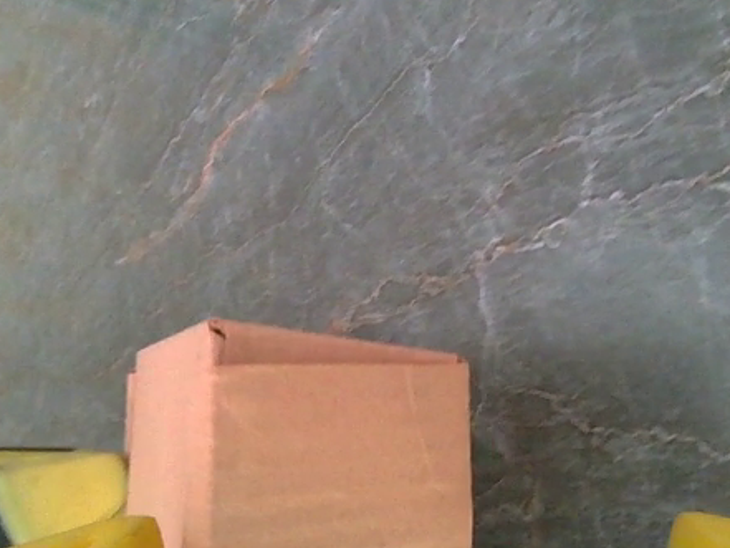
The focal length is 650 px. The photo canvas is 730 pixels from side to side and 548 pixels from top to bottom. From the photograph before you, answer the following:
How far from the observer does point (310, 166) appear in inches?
8.74

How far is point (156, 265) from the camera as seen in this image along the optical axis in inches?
12.17

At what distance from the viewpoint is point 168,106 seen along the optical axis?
0.318 meters

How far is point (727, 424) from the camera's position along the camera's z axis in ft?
0.369

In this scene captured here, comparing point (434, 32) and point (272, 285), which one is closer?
point (434, 32)

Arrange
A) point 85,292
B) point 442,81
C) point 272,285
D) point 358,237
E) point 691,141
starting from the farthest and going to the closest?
point 85,292
point 272,285
point 358,237
point 442,81
point 691,141

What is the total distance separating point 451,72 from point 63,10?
395mm

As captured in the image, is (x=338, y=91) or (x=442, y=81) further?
(x=338, y=91)

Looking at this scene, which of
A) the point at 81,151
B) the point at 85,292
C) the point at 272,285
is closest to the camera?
the point at 272,285

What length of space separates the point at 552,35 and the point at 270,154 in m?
0.120

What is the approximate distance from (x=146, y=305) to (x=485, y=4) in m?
0.215

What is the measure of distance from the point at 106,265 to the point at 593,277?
29.0 cm

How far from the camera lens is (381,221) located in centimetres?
19.1

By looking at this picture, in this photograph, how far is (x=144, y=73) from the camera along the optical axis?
0.344 metres

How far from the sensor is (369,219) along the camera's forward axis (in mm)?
196

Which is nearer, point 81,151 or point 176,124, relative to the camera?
point 176,124

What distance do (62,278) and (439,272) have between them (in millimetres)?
321

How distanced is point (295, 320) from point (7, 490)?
0.095m

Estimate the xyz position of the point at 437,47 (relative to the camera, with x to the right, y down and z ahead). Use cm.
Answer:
(2.0, -6.3, 18.1)

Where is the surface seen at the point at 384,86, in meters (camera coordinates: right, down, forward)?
(0.006, -0.056, 0.197)

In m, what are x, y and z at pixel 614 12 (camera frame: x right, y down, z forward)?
(0.055, -0.057, 0.140)

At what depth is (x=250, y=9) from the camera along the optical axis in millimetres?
265

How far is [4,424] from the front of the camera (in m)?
0.491
